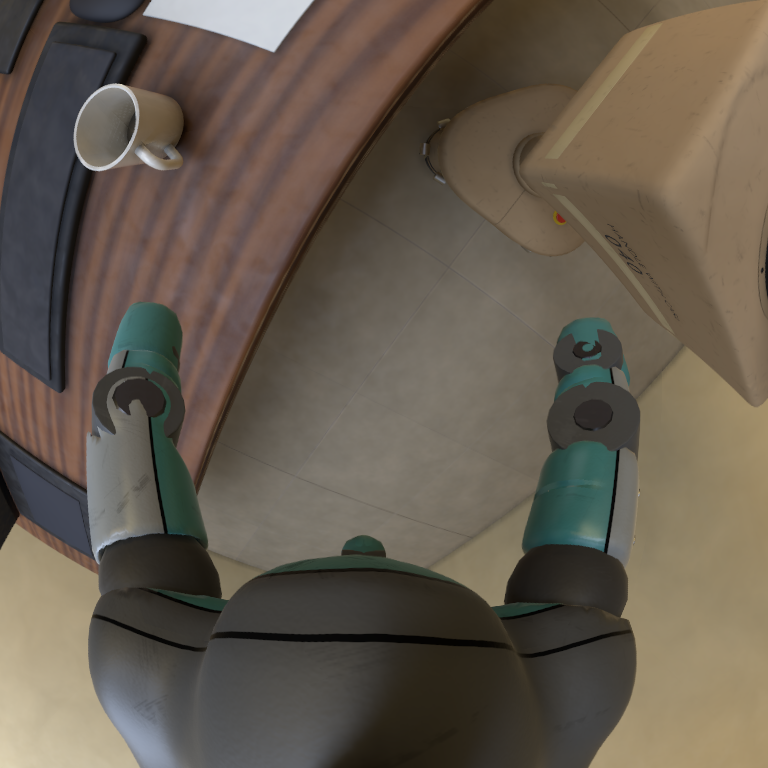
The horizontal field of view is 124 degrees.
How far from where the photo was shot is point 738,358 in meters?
0.23

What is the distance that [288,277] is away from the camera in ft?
1.45

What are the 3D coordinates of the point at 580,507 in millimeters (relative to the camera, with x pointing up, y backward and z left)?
(-23, -56, -36)

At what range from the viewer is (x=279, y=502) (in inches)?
70.72

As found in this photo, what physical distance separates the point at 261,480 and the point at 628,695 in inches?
72.55

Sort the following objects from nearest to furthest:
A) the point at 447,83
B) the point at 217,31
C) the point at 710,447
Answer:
the point at 217,31 → the point at 447,83 → the point at 710,447

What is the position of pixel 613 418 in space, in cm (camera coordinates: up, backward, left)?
(-0.8, -6.7, -5.1)

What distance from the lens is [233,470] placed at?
5.411 feet

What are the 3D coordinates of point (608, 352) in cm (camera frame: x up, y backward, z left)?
(0.9, -8.3, -6.1)

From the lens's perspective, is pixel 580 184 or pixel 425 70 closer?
pixel 580 184

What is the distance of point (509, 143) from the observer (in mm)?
675

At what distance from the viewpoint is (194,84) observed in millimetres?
247

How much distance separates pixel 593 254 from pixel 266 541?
92.07 inches

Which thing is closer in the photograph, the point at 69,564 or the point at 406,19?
the point at 406,19

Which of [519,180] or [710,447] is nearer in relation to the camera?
[519,180]

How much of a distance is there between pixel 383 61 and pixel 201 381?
0.47 meters

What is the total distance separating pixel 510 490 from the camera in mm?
1794

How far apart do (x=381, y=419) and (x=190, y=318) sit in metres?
1.12

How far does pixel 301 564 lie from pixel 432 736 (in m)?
0.02

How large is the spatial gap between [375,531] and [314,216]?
6.328 ft

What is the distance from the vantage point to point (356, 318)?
1215 millimetres

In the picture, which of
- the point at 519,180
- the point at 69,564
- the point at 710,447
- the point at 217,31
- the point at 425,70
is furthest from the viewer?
the point at 69,564

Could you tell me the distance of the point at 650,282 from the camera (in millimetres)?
321
